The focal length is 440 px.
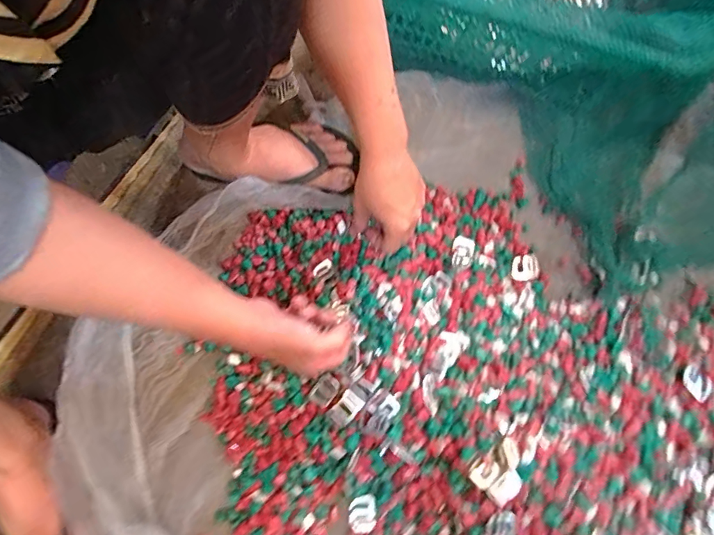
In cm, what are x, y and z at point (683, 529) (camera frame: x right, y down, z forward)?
(31.9, 25.7, 45.7)

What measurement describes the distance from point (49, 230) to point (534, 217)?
0.57 m

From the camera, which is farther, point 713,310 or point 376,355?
point 713,310

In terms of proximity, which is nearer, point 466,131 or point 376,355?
point 376,355

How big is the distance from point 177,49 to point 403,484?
47.1cm

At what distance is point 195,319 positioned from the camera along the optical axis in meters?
0.34

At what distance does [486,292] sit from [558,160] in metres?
0.23

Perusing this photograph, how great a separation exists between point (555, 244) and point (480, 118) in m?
0.20

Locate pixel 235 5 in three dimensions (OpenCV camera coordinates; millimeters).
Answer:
(-67, -144, 236)

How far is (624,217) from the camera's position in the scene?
59.9 centimetres

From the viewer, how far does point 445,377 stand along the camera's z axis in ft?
1.67

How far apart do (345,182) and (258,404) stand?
0.967 ft

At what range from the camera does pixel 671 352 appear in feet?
1.88

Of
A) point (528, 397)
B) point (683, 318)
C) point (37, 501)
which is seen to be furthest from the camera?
point (683, 318)

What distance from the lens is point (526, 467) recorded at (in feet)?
1.58

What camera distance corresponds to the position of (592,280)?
0.60m

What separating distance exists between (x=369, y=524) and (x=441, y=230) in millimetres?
353

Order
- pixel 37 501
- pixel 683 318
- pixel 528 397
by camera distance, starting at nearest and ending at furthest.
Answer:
pixel 37 501, pixel 528 397, pixel 683 318

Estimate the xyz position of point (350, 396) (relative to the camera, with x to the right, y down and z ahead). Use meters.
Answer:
(-0.009, 0.142, 0.485)

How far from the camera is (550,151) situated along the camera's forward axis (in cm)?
62.8

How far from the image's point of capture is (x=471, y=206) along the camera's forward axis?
1.947 feet

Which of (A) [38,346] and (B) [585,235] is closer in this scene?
(A) [38,346]

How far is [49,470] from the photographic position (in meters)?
0.40
